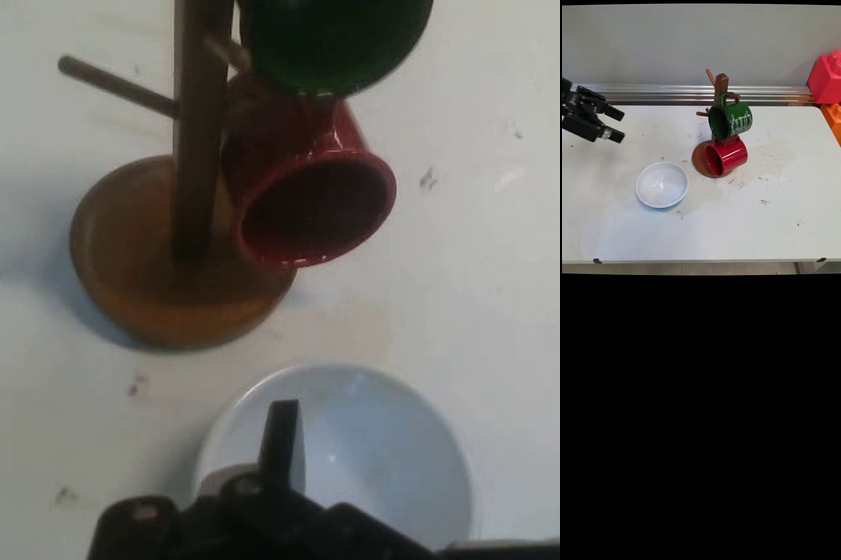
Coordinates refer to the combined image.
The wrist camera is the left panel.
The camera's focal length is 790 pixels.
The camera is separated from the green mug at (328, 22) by 376 millimeters.
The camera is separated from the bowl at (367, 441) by 437 millimeters.
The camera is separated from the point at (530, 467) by 483 millimeters.
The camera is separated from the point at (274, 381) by 402 millimeters.
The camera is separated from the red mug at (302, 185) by 478 millimeters.
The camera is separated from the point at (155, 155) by 579 millimeters.
